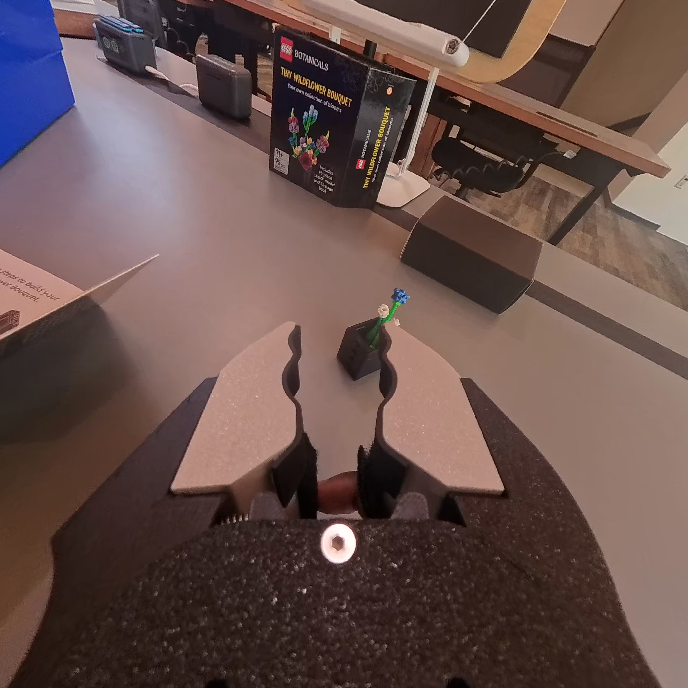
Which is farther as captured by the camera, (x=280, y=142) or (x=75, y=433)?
(x=280, y=142)

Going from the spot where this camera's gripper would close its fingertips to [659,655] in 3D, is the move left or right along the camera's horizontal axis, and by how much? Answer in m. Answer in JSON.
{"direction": "right", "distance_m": 0.159}

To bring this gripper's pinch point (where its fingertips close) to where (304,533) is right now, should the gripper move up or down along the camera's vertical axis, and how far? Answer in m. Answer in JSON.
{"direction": "down", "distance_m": 0.042}

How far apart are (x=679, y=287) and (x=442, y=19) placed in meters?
3.370

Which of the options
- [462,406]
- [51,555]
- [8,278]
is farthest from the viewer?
[8,278]

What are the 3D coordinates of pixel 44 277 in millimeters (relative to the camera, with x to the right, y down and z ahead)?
(-199, -44, 192)

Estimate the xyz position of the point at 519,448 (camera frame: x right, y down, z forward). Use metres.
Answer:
(0.044, 0.026, 0.072)

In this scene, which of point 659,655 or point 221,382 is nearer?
point 221,382

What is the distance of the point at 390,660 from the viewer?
0.038m

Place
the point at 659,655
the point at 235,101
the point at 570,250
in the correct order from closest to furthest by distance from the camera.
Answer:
the point at 659,655
the point at 235,101
the point at 570,250

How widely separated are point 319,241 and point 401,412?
26.1cm

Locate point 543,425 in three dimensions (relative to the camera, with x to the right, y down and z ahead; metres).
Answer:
(0.152, 0.062, 0.220)

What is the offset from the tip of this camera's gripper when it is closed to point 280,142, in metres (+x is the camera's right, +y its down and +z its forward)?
(-0.076, -0.237, 0.206)

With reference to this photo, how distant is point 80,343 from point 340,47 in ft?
1.215

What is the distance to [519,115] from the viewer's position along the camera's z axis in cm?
117.6

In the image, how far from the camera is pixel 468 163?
1.490 meters

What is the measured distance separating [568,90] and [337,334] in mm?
2322

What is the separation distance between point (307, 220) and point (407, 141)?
1.782 metres

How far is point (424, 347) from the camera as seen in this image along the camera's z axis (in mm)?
109

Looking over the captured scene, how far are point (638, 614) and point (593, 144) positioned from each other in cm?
157.1

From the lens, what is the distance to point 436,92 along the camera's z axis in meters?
1.328

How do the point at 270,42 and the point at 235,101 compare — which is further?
the point at 270,42

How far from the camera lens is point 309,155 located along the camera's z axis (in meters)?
0.342

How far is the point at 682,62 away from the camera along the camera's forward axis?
326.6 centimetres

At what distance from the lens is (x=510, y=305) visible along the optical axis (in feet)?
0.940

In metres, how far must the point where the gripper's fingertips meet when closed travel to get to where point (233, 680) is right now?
0.120

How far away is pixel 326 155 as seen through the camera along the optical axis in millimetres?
331
